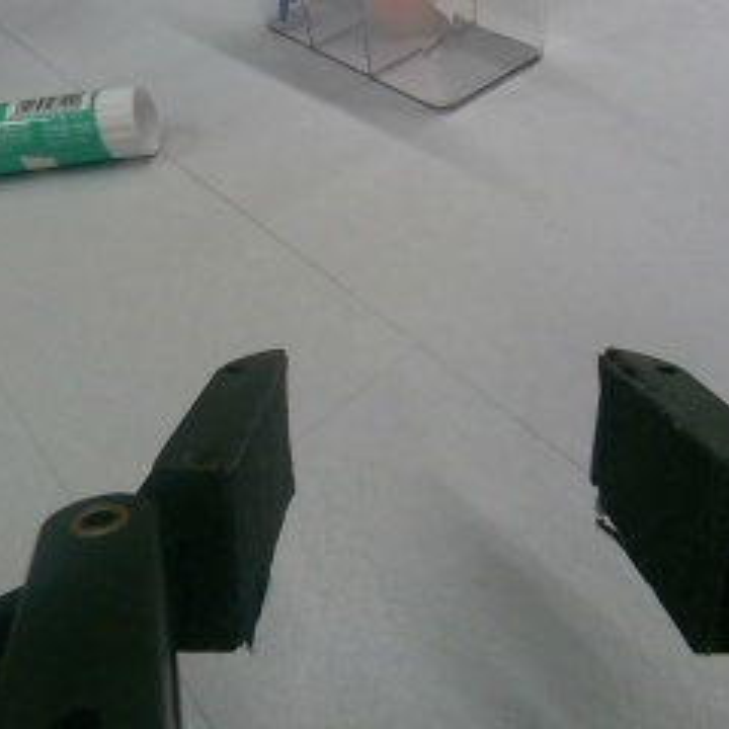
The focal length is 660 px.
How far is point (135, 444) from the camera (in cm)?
17.0
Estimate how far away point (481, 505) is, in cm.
14.8
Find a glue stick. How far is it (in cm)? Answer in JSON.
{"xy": [22, 132], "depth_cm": 24.1}
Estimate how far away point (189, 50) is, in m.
0.310
